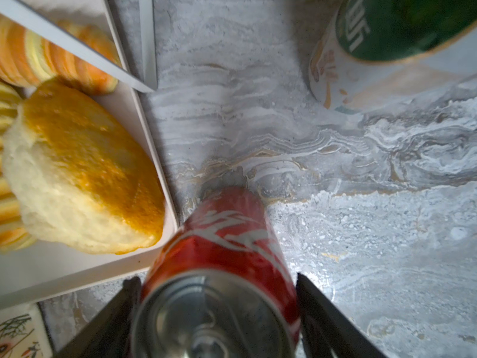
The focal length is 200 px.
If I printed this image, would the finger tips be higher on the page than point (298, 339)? Yes.
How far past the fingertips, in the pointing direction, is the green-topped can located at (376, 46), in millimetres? 30 millimetres.
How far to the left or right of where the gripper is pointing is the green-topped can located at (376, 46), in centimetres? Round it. 6 centimetres right.
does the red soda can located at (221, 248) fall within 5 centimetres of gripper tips Yes.
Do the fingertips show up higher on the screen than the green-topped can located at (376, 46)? No.
